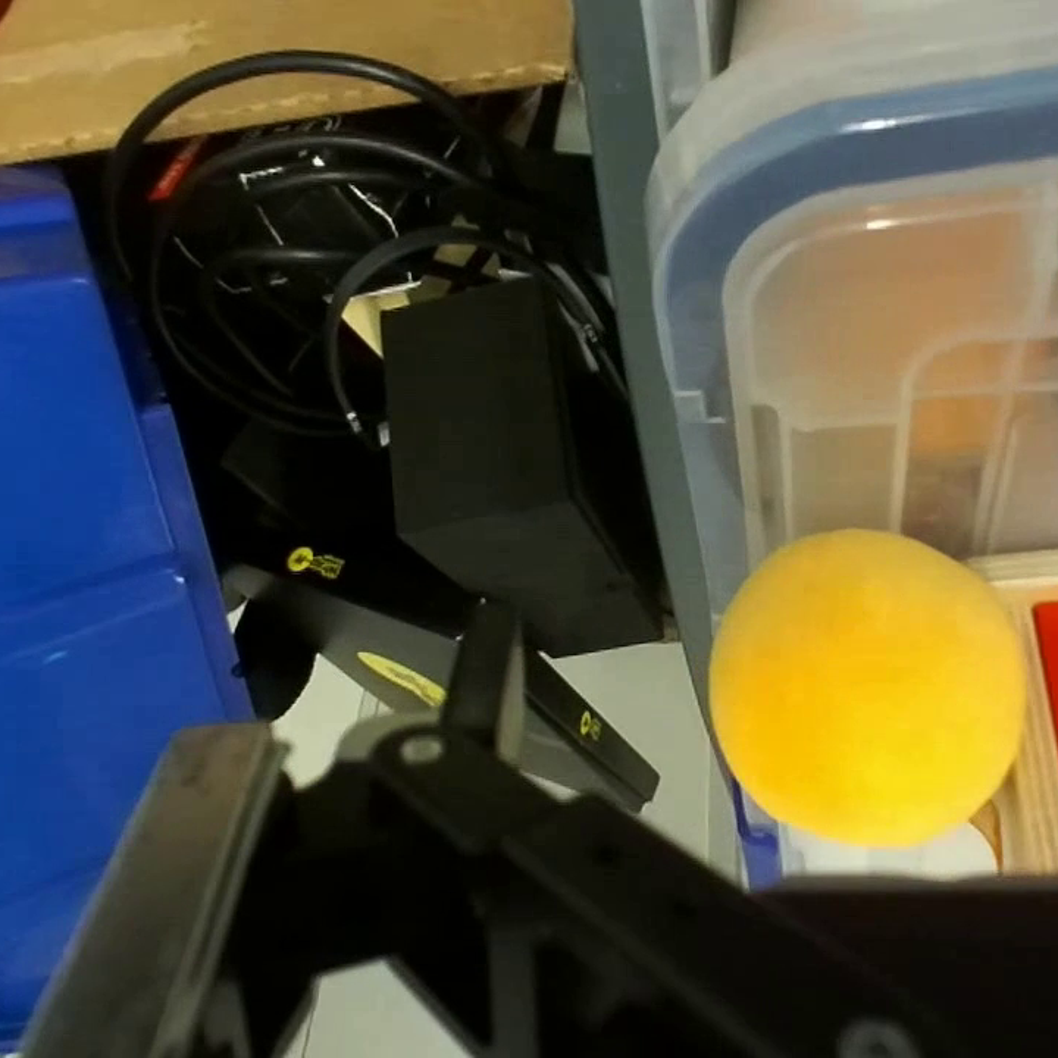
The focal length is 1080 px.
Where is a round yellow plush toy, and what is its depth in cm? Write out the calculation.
Location: (867, 686)
Endpoints: (708, 698), (1027, 704)
Size in pixels = √((1027 − 708)² + (704 − 698)²) = 319 px
Physical size ≈ 6.3 cm
Depth = focal length × physical size / size in pixels = 1080 × 6.3 / 319 = 21.3 cm
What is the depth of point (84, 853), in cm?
38.3
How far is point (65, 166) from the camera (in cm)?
35.2
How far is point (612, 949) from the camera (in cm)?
8.1
